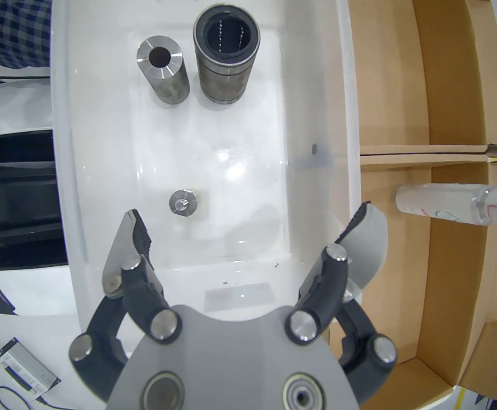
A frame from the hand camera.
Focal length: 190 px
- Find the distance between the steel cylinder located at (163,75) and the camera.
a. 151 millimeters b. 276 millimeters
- a
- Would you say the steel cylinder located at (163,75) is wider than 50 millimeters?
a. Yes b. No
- b
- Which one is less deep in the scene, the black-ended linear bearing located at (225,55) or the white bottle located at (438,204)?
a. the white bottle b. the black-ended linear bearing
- b
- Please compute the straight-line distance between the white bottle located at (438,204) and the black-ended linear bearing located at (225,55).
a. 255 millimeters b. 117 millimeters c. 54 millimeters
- a
